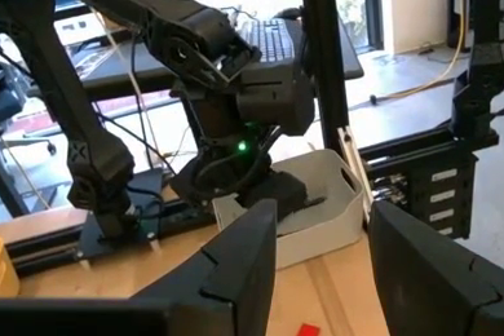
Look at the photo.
Determine the axial distance between the fingertips and the red eraser at (306,334).
271 mm

